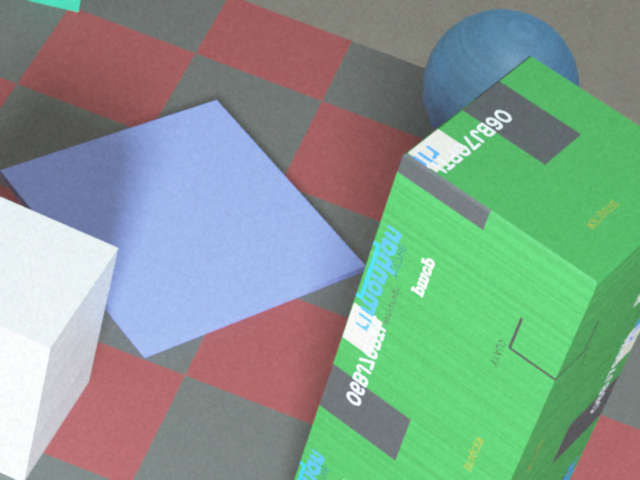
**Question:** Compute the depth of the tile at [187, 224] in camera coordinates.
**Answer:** 88.1 cm.

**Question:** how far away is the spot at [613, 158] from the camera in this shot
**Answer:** 65.2 cm.

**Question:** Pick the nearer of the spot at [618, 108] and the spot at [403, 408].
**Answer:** The spot at [403, 408].

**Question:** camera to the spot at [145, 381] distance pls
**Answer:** 82.2 cm.

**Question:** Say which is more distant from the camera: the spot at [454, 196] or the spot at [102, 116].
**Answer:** The spot at [102, 116].

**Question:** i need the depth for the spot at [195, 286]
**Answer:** 85.7 cm.

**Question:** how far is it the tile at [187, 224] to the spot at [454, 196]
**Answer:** 26.8 cm.

